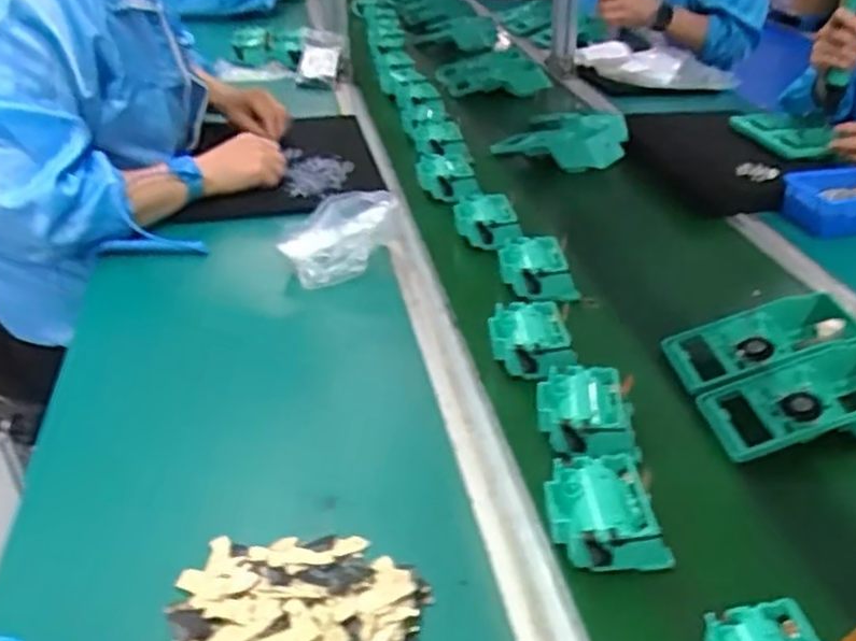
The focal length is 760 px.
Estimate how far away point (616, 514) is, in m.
0.495
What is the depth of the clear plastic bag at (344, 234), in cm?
79.8
